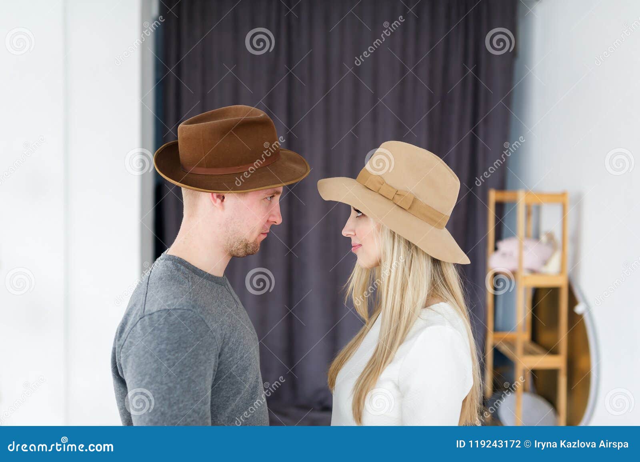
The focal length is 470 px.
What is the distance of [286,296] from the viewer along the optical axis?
101 inches

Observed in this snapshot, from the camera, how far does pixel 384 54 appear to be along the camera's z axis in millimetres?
2496

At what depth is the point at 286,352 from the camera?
101 inches

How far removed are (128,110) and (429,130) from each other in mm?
1522

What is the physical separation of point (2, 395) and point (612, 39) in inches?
117

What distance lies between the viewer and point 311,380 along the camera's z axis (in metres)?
2.57

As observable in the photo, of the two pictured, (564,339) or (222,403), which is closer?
(222,403)

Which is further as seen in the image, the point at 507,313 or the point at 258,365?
the point at 507,313

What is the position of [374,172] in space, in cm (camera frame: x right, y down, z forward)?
(14, -15, 118)

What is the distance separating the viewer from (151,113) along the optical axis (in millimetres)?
2270

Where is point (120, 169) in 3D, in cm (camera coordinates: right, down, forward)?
(-90, -28, 210)

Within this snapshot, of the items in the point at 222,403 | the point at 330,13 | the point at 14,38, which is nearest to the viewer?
the point at 222,403

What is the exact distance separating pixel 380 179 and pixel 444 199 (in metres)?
0.16

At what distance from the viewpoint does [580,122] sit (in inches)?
84.8

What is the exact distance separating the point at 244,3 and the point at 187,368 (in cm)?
216

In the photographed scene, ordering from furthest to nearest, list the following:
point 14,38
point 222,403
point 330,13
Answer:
point 330,13 → point 14,38 → point 222,403

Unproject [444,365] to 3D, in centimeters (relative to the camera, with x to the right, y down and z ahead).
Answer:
(26, 29, 99)

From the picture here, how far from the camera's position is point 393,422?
1.04m

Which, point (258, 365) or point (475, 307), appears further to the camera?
point (475, 307)

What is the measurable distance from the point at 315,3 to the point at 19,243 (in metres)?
1.85

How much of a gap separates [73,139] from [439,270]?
173cm

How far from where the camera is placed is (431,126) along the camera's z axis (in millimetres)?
2549

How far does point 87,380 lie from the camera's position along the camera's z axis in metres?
2.11
